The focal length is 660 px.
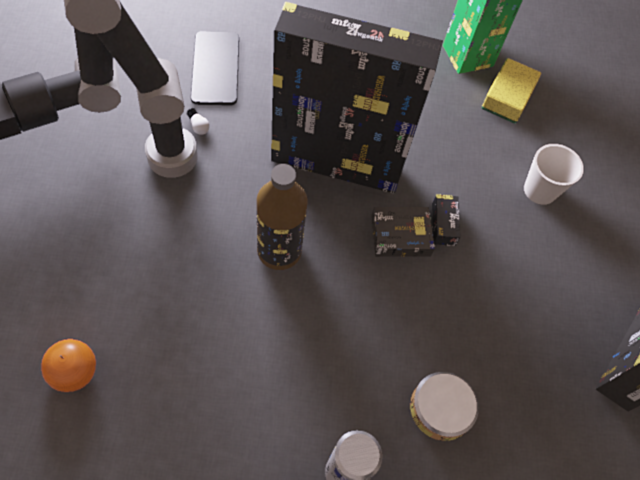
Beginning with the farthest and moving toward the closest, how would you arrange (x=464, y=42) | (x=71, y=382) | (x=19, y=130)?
(x=464, y=42), (x=19, y=130), (x=71, y=382)

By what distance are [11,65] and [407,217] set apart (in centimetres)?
71.6

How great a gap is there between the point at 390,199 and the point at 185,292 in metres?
0.350

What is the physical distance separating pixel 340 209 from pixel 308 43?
29.4cm

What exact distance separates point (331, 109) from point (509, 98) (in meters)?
0.366

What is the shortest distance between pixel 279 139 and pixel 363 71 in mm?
215

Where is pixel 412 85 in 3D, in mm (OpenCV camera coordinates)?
(116, -194, 837)

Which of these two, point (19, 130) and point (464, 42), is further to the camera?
point (464, 42)

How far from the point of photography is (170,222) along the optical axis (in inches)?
39.39

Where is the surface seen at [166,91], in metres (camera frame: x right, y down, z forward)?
(-0.204, -0.198, 0.878)

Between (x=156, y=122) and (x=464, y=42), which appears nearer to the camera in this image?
(x=156, y=122)

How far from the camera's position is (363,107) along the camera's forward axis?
0.897 meters

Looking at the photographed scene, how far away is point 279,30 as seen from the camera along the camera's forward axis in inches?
32.13

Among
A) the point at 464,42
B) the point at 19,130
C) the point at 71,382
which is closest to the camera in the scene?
the point at 71,382

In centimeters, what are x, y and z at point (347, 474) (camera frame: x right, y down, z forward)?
(3.0, 25.6, 72.5)

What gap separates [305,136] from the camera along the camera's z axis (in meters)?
0.985

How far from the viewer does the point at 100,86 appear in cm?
92.5

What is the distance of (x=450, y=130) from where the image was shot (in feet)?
3.686

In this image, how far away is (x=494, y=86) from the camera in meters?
1.127

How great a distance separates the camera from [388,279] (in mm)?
984

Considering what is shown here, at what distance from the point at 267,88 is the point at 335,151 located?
0.718ft

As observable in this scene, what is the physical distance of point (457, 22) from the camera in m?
1.140
